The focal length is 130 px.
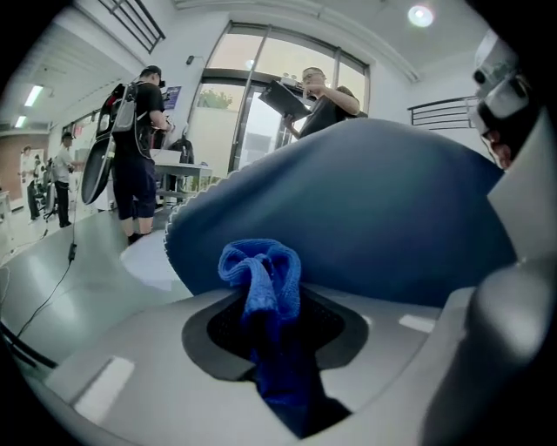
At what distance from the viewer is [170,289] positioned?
2.202 ft

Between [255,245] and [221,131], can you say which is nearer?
[255,245]

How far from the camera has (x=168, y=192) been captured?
1337 mm

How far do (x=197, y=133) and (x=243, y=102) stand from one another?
3.266ft

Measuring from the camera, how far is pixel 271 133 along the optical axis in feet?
6.999

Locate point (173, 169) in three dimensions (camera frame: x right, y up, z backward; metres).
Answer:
(-1.048, 0.534, -1.089)

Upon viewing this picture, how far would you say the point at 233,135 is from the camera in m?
2.018

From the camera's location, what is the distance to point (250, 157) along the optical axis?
7.257 feet

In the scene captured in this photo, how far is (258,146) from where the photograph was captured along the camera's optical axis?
7.137 ft

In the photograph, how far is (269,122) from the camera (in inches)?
81.11

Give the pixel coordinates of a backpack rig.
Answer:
(130, 131)

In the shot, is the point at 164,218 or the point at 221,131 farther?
the point at 221,131

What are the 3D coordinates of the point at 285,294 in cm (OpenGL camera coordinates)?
(0.6, -4.9, -8.1)

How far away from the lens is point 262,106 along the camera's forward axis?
1.944m

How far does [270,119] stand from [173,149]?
1699mm

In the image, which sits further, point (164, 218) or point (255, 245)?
point (164, 218)

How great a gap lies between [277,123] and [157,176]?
2.262 meters

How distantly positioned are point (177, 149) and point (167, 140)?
0.253 meters
